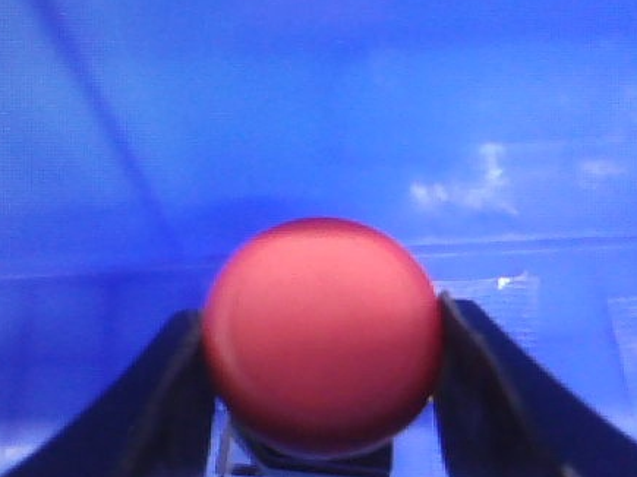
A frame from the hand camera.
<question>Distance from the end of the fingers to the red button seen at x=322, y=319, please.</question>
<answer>about 0.7 in</answer>
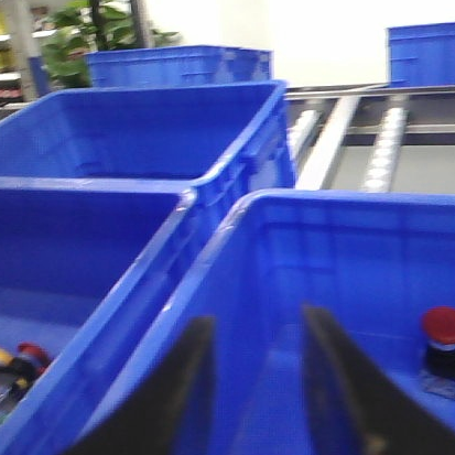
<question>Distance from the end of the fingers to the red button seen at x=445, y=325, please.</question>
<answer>about 14.7 in</answer>
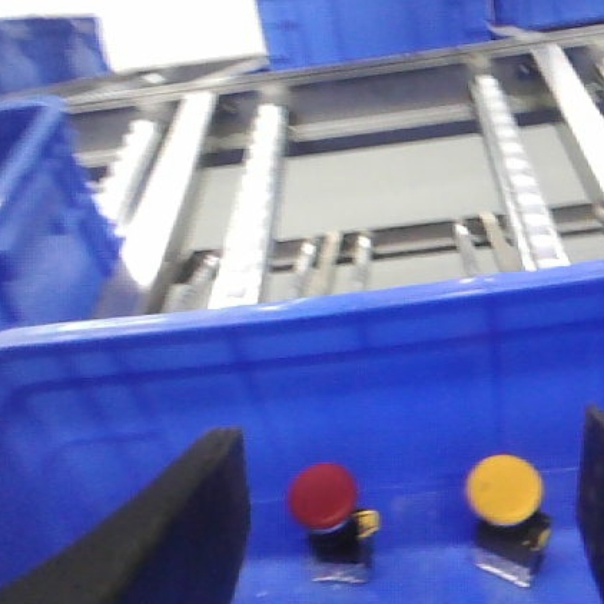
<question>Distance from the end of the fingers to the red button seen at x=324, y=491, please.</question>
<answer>about 11.2 in</answer>
